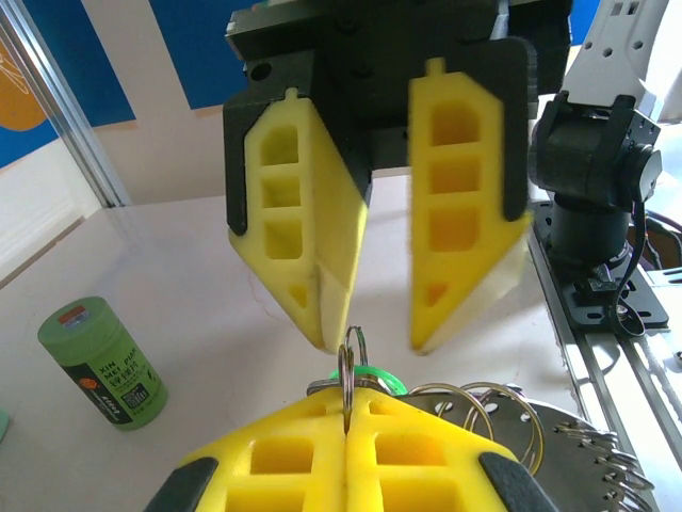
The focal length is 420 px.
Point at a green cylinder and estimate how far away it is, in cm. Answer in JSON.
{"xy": [86, 338], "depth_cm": 29.6}
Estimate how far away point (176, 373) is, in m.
0.388
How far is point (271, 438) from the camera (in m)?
0.071
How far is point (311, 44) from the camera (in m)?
0.114
